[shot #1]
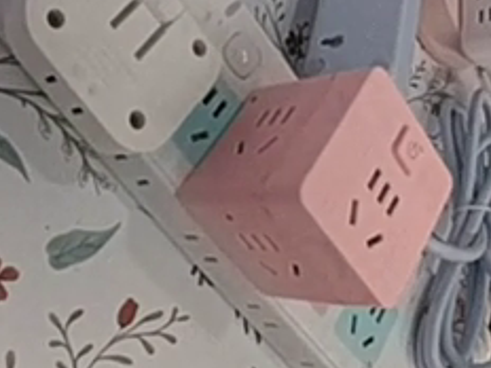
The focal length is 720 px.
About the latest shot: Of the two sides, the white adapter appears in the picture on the left.
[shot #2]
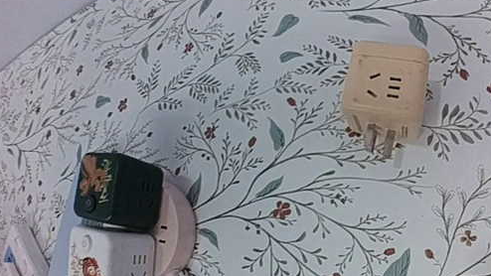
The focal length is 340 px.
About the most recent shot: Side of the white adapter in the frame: right.
